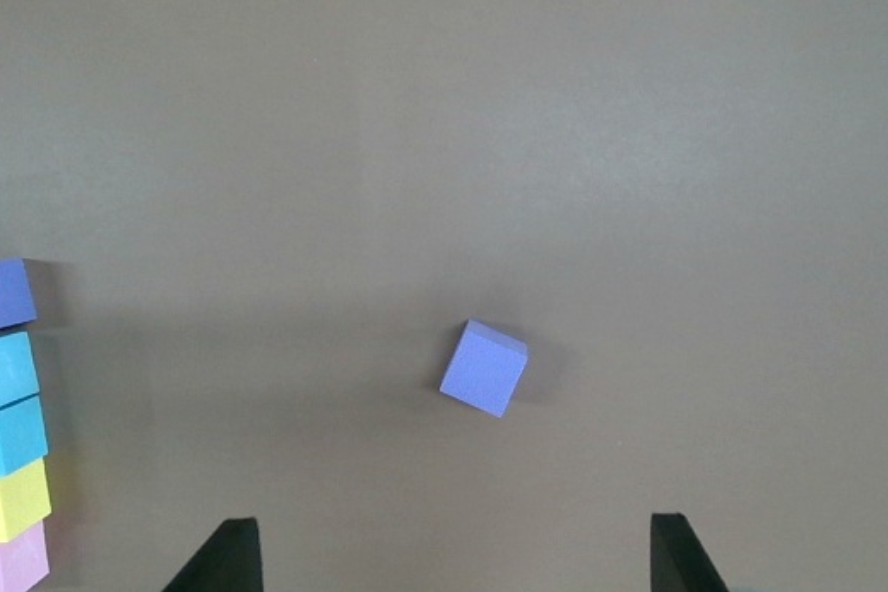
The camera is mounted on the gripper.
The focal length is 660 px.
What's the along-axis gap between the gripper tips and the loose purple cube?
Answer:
41.3 cm
